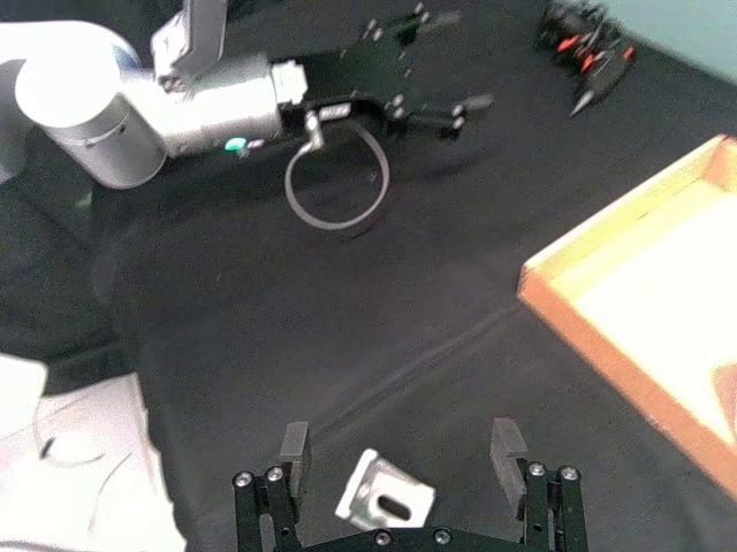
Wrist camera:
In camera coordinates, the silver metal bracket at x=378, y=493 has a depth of 26.1 centimetres.
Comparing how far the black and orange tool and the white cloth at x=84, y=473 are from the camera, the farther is the white cloth.
